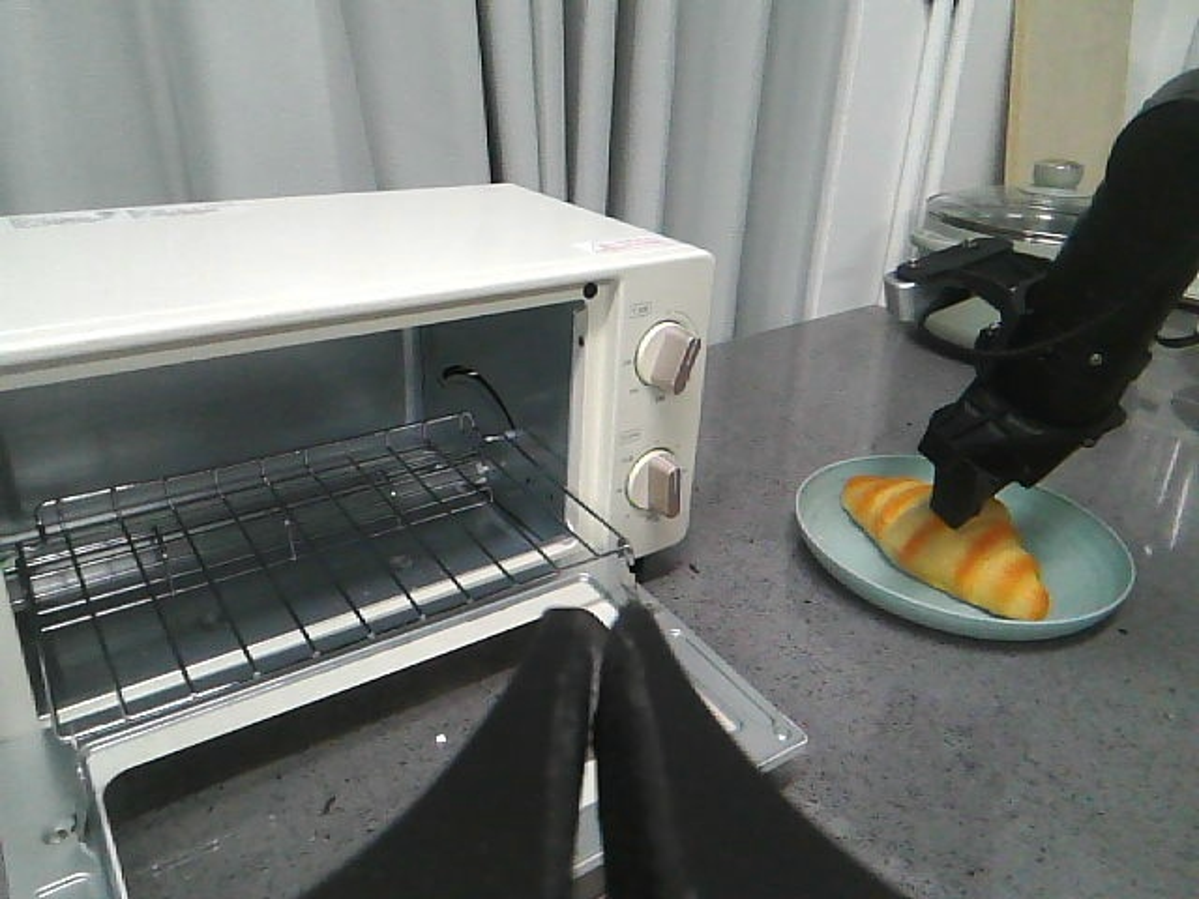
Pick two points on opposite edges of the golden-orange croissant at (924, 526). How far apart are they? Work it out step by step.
True size ≈ 13.5 cm
Opposite edges: (843, 493), (1039, 575)
Size in pixels = sqrt((1039 - 843)^2 + (575 - 493)^2) = 212 px
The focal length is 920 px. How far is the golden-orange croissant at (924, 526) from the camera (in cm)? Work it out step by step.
Distance = focal length * true size / size in pixels = 920 * 13.5 / 212 = 58.6 cm
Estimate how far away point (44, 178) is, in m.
0.552
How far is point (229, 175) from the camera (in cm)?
60.8
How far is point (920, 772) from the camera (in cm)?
43.1
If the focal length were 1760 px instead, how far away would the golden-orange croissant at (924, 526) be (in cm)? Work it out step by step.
Distance = focal length * true size / size in pixels = 1760 * 13.5 / 212 = 112.1 cm
